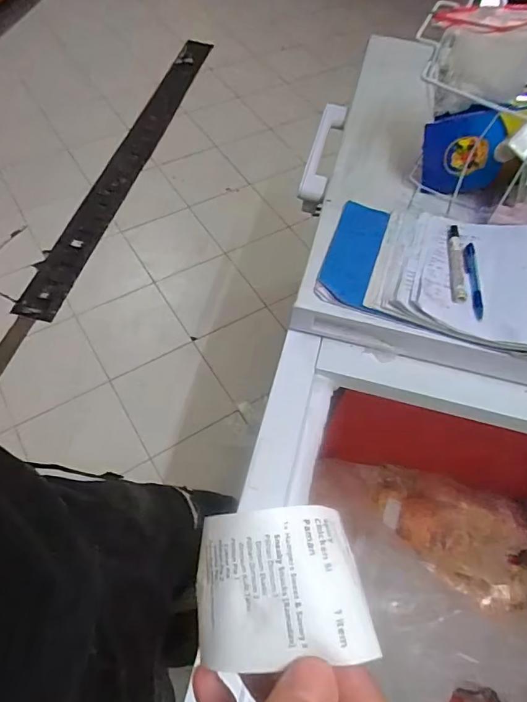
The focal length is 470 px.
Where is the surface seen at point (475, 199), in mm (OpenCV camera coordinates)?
(345, -245, 758)

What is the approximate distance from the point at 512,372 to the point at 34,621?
24.59 inches

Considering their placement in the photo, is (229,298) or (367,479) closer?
(367,479)

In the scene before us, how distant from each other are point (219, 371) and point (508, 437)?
85.6cm

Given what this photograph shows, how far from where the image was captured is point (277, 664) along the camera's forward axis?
171mm

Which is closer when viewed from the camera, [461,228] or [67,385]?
[461,228]

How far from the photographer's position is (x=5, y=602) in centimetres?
26.0

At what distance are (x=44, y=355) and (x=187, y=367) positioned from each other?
1.511 feet

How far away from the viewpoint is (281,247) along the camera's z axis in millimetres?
1833

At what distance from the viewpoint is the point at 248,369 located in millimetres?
1534

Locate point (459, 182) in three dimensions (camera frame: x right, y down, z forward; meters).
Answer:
(0.305, -0.262, 0.726)

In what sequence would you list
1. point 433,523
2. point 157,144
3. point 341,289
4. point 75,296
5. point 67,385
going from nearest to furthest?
point 341,289 → point 433,523 → point 67,385 → point 75,296 → point 157,144

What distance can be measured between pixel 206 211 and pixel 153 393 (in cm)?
83.7

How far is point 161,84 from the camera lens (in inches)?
81.80

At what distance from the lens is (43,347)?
1.534m

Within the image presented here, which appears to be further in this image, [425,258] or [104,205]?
[104,205]

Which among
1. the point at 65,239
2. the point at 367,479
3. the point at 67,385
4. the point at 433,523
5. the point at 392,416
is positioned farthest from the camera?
the point at 65,239

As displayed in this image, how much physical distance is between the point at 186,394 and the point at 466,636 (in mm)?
1025

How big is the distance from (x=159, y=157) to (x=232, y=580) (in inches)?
83.09

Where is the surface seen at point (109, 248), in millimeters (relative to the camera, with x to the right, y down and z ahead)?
(-582, -389, 1763)

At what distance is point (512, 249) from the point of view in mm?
685

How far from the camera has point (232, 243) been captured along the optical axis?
6.012 feet

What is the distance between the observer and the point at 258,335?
1.577m
